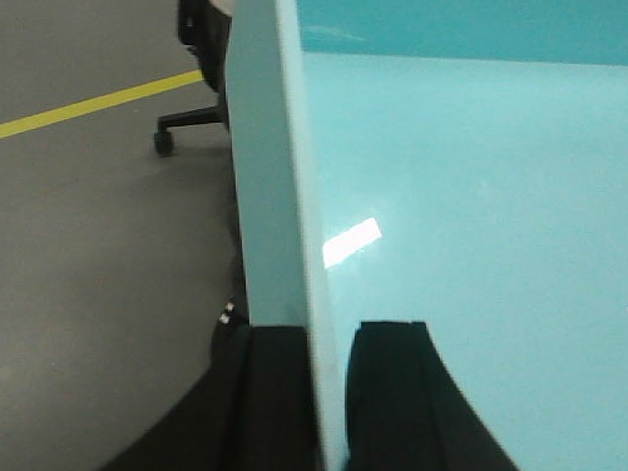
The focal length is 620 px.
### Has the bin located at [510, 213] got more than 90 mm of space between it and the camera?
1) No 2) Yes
2)

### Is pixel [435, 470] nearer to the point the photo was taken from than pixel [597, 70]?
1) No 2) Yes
2)

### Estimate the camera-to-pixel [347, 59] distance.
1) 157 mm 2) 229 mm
2)

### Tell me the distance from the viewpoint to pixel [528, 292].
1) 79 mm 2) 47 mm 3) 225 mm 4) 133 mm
3)

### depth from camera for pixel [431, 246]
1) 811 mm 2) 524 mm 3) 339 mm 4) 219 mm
4)

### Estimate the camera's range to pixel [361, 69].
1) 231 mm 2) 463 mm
1)

